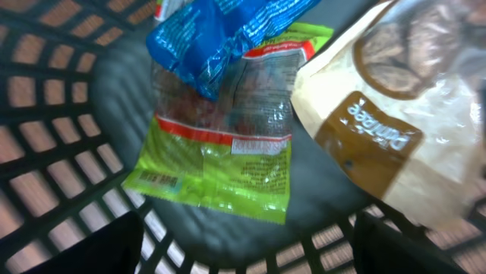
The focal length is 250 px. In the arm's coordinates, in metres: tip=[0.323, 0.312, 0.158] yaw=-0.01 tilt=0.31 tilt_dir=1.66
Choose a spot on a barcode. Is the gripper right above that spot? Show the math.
Barcode: at (161, 179)
Where the gripper would land: (246, 163)
Offset right in the image ~ -0.076 m
Offset up in the image ~ -0.021 m
Image right, in the arm's axes = (cos(yaw), sin(yaw)) = (cos(-0.01), sin(-0.01)) = (1.000, -0.010)
Image up, in the arm's axes = (-sin(yaw), cos(yaw)) = (0.010, 1.000)
Move = offset right * image right + offset up * image up = -0.076 * (1.000, -0.010) + (-0.021) * (0.010, 1.000) = (-0.076, -0.020) m
Target = tip + move = (0.323, 0.312) + (-0.076, -0.020) = (0.247, 0.292) m
Length of the move = sqrt((-0.076)**2 + (-0.020)**2) = 0.079 m
Lined up (within 0.02 m)? 0.079 >= 0.02, so no
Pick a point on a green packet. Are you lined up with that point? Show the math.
Green packet: at (213, 164)
Where the gripper would land: (246, 163)
Offset right in the image ~ -0.026 m
Offset up in the image ~ -0.001 m
Image right, in the arm's axes = (cos(yaw), sin(yaw)) = (cos(-0.01), sin(-0.01)) = (1.000, -0.010)
Image up, in the arm's axes = (-sin(yaw), cos(yaw)) = (0.010, 1.000)
Move = offset right * image right + offset up * image up = -0.026 * (1.000, -0.010) + (-0.001) * (0.010, 1.000) = (-0.026, -0.001) m
Target = tip + move = (0.323, 0.312) + (-0.026, -0.001) = (0.297, 0.311) m
Length of the move = sqrt((-0.026)**2 + (-0.001)**2) = 0.026 m
Lined up (within 0.02 m)? 0.026 >= 0.02, so no
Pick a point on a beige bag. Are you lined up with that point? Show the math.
Beige bag: at (385, 99)
Where the gripper would land: (246, 163)
Offset right in the image ~ 0.103 m
Offset up in the image ~ 0.050 m
Image right, in the arm's axes = (cos(yaw), sin(yaw)) = (cos(-0.01), sin(-0.01)) = (1.000, -0.010)
Image up, in the arm's axes = (-sin(yaw), cos(yaw)) = (0.010, 1.000)
Move = offset right * image right + offset up * image up = 0.103 * (1.000, -0.010) + 0.050 * (0.010, 1.000) = (0.103, 0.049) m
Target = tip + move = (0.323, 0.312) + (0.103, 0.049) = (0.426, 0.361) m
Length of the move = sqrt(0.103**2 + 0.049**2) = 0.114 m
Lined up (within 0.02 m)? 0.114 >= 0.02, so no
